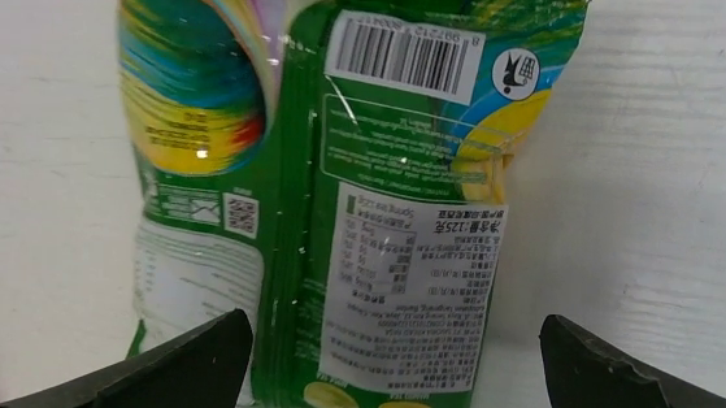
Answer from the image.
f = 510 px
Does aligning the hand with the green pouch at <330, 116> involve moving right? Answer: No.
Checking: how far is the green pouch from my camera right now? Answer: 0.129 m.
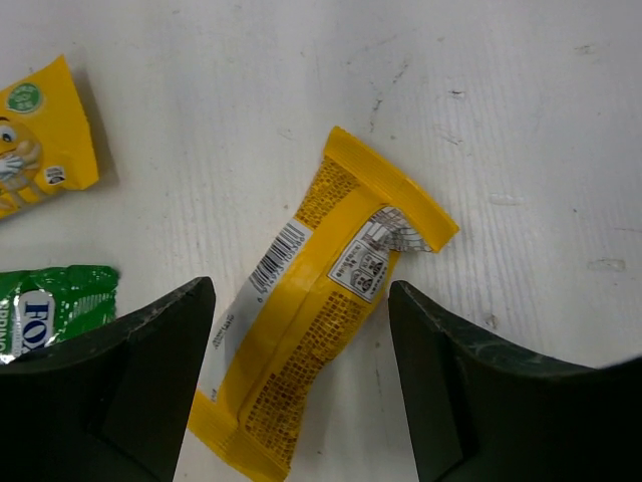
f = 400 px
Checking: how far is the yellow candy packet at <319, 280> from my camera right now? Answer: 0.145 m.
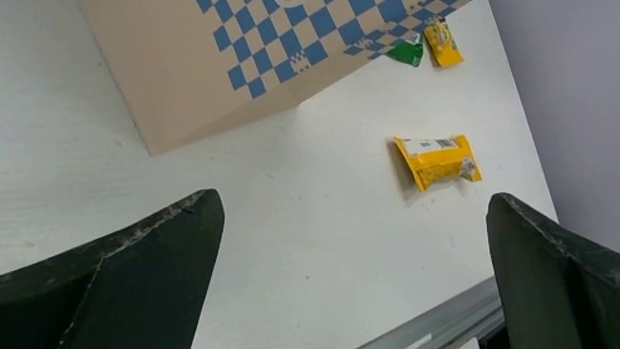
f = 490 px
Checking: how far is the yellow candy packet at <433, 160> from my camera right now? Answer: 0.541 m.
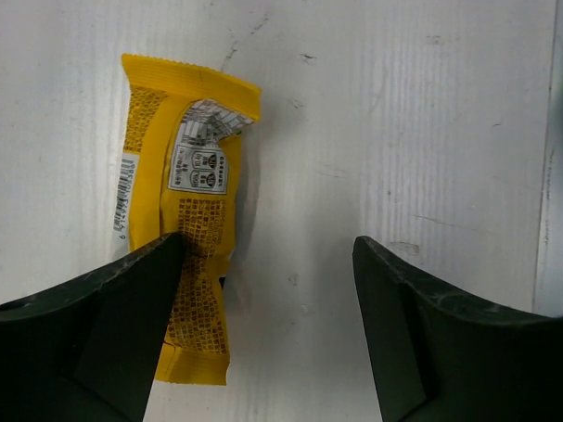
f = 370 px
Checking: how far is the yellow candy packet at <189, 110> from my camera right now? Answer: 0.138 m.
